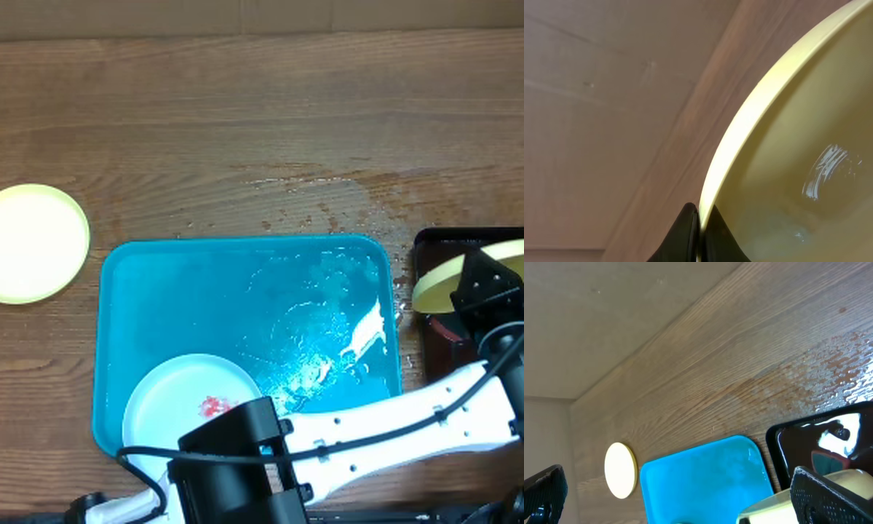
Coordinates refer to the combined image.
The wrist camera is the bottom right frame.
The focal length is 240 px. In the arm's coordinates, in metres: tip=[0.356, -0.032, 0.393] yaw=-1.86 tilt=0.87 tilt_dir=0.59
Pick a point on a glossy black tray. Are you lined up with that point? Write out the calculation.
Glossy black tray: at (814, 444)
Going straight down, the gripper lands at: (841, 429)
Error right in the picture ≈ -0.041 m
Error up in the picture ≈ -0.029 m
Picture right, in the arm's axes = (cos(yaw), sin(yaw)) = (cos(-1.86), sin(-1.86)) = (-0.285, -0.958)
Picture up, in the arm's axes = (-sin(yaw), cos(yaw)) = (0.958, -0.285)
Move = error right * picture right + error up * picture up = -0.041 * (-0.285, -0.958) + (-0.029) * (0.958, -0.285) = (-0.016, 0.048) m
Target = tip + move = (0.356, -0.032) + (-0.016, 0.048) = (0.340, 0.016) m
Length of the move = sqrt((-0.016)^2 + 0.048^2) = 0.051 m
Lined up (within 0.02 m)? 0.051 >= 0.02, so no
